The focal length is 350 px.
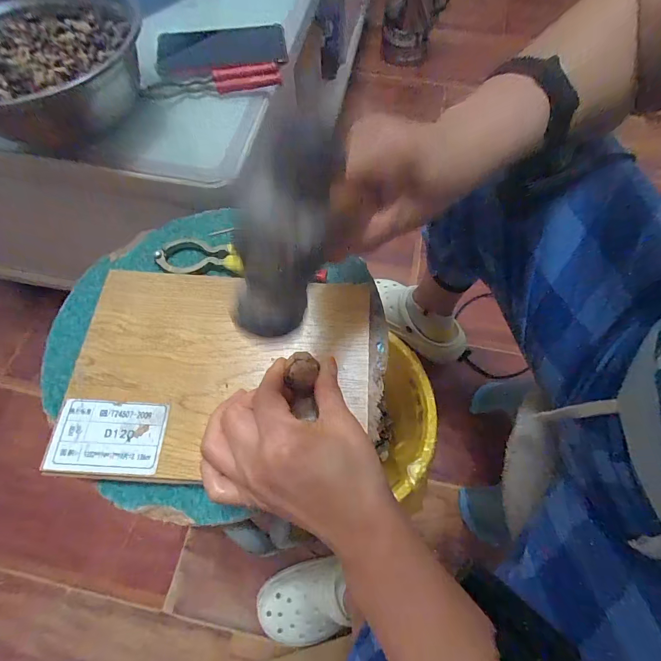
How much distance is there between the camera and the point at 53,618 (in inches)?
23.10

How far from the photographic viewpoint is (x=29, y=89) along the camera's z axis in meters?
0.31

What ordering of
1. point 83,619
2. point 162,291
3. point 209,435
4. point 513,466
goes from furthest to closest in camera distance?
point 83,619 → point 513,466 → point 162,291 → point 209,435

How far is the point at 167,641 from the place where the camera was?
0.56 m

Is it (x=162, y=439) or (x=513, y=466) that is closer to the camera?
(x=162, y=439)

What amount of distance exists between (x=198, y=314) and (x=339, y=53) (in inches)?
36.38

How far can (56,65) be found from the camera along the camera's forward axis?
315mm

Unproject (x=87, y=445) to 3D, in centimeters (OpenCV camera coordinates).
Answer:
(-17.4, 8.2, 24.9)

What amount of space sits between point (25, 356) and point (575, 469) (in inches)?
39.04

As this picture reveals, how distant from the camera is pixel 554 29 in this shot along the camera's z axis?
0.28m

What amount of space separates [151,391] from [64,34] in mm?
351

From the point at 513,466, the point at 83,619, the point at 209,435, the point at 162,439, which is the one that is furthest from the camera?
the point at 83,619

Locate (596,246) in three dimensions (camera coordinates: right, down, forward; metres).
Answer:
(0.256, -0.081, 0.335)

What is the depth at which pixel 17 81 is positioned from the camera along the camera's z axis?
1.029 ft

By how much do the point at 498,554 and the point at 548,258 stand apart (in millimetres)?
502

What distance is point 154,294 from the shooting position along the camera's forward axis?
296 mm

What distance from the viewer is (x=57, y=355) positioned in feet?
0.96

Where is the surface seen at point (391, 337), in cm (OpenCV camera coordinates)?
(8.8, 1.0, 50.3)

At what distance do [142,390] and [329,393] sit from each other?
0.14m

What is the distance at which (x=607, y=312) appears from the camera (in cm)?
34.1

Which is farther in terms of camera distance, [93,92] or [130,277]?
[93,92]

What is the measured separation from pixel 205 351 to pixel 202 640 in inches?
22.87

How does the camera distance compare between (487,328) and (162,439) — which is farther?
(487,328)
